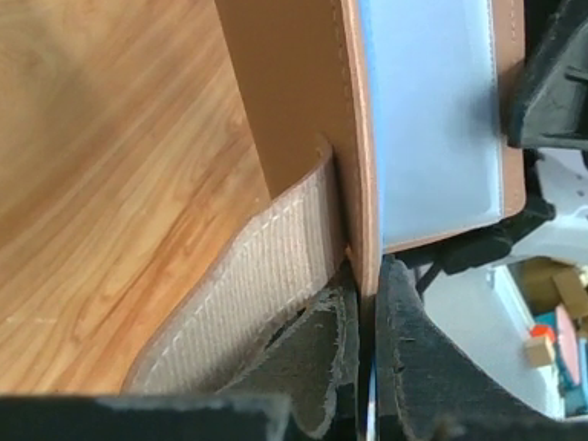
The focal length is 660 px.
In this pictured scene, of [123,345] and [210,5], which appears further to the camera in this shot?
[210,5]

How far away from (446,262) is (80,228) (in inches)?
9.43

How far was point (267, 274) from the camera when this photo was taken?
11.5 cm

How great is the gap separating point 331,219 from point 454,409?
60 millimetres

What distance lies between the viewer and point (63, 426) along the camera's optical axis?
0.035 meters

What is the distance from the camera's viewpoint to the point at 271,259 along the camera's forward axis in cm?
11.6

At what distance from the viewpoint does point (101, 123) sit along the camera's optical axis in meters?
0.331

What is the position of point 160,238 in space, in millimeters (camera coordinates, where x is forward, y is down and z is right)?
(342, 8, -66)

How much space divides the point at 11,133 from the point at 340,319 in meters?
0.224

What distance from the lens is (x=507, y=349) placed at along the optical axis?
2.550 feet

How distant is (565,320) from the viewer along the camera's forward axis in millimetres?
4039

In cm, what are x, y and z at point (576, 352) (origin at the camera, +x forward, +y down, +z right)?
(393.2, 82.2, 174.6)

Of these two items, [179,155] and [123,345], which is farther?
[179,155]

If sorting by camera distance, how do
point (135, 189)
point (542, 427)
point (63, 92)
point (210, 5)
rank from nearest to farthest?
point (542, 427) → point (63, 92) → point (135, 189) → point (210, 5)

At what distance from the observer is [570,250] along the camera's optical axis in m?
0.451

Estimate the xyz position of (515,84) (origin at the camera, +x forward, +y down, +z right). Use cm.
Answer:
(16.8, -3.6, 5.9)

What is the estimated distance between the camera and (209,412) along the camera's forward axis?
0.035 meters

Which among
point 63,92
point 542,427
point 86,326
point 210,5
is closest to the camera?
point 542,427

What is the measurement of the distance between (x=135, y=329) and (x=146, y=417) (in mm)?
285

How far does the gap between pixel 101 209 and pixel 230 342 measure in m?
0.221

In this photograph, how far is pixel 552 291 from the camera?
14.036ft

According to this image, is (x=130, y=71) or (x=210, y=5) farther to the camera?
(x=210, y=5)
